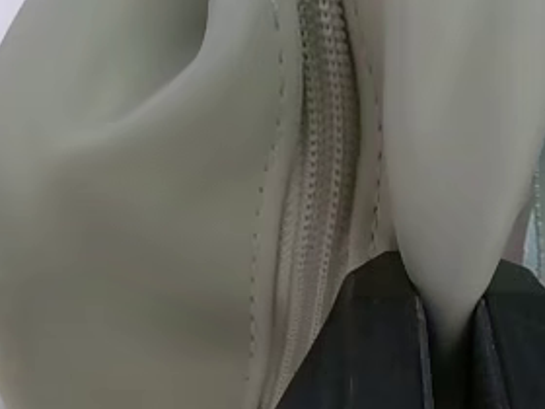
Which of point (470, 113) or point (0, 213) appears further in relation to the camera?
point (0, 213)

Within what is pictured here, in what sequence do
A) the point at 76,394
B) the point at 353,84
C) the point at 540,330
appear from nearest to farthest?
the point at 540,330, the point at 353,84, the point at 76,394

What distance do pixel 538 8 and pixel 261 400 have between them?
0.069 meters

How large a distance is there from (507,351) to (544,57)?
0.032 meters

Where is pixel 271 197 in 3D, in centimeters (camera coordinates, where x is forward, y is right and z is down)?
(10.4, 0.0, -0.1)

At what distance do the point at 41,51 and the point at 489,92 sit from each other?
63 mm

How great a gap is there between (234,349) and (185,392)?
12mm

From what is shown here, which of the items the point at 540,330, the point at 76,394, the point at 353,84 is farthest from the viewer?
the point at 76,394

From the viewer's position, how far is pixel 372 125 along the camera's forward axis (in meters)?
0.099

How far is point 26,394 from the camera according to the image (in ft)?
0.403

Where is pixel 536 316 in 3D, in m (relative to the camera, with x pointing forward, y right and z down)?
(0.071, 0.025, 0.011)

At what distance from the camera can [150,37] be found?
10.9 centimetres

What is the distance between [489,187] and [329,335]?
23 millimetres

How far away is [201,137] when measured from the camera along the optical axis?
0.101 metres

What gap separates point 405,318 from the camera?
2.82 inches

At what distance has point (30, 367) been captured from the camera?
0.120 m

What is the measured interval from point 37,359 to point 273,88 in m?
0.056

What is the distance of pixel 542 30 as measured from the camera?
0.263 ft

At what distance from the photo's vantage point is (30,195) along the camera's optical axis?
108mm

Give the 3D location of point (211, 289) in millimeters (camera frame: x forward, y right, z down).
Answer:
(110, -8, 12)

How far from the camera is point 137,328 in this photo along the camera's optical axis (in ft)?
0.377

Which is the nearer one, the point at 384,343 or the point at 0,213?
the point at 384,343

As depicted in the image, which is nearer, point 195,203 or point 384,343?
point 384,343
